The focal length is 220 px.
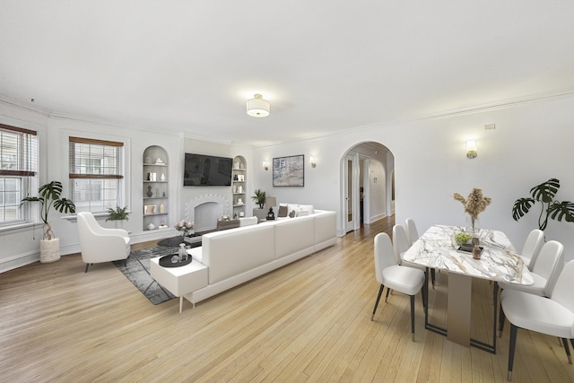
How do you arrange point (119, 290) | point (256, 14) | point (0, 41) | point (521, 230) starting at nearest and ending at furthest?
point (256, 14)
point (0, 41)
point (119, 290)
point (521, 230)

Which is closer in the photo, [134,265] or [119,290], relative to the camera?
[119,290]

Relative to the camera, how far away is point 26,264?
12.7ft

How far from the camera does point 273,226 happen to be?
3.45 meters

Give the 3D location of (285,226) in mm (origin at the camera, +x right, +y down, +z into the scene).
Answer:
(-22, 581, 3693)

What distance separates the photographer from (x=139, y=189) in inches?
212

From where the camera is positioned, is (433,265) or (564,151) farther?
(564,151)

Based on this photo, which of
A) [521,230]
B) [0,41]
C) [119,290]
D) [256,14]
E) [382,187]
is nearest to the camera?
[256,14]

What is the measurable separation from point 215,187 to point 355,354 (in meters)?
5.90

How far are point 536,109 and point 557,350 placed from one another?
3520 millimetres

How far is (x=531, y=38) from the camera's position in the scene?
2.09 meters

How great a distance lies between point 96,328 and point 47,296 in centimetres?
127

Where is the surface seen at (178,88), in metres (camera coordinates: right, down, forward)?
(-1.56, -1.48, 3.19)

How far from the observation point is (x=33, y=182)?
13.3ft

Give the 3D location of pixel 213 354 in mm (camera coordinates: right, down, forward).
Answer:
(-612, 1351, 1841)

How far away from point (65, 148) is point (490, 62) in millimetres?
6987

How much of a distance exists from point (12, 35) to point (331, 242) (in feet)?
17.0

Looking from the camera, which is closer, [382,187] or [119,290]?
[119,290]

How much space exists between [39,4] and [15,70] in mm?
1664

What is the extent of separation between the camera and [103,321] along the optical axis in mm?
2291

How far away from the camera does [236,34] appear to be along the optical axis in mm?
2031

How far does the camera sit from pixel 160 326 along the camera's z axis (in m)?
2.20

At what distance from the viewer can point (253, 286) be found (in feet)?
9.94
